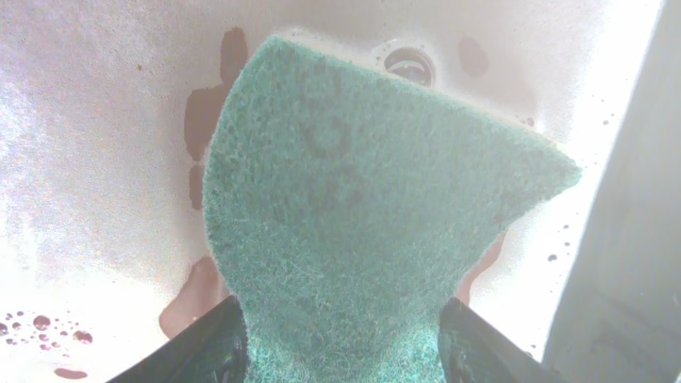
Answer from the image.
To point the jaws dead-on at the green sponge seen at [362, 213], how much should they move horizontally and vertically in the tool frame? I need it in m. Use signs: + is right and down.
(0.005, -0.037)
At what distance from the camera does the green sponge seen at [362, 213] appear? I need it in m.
0.071
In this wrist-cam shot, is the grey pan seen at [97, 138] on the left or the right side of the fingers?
left
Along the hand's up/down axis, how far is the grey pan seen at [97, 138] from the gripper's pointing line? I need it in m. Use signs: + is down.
-0.047
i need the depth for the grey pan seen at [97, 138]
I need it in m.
0.084
